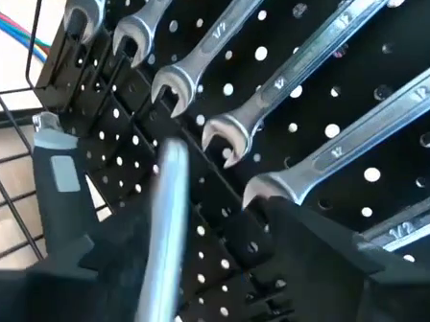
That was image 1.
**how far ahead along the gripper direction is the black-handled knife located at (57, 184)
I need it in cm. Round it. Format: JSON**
{"estimate_cm": 8}

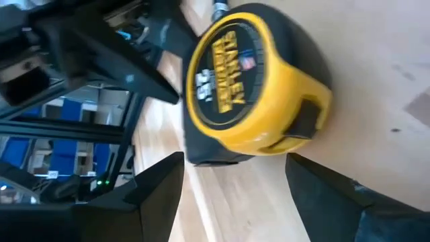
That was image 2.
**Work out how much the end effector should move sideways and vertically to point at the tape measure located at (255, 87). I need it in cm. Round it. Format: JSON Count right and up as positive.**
{"right_cm": 1, "up_cm": 4}

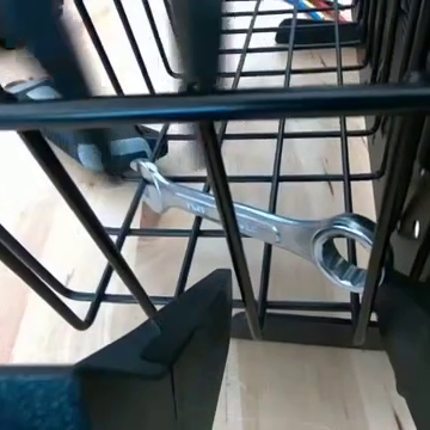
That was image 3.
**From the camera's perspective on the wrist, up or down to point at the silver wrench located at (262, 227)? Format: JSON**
{"estimate": "up"}

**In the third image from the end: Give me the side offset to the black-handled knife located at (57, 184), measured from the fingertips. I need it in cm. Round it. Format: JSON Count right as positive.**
{"right_cm": -9}

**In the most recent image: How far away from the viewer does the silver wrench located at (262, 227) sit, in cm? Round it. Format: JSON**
{"estimate_cm": 12}

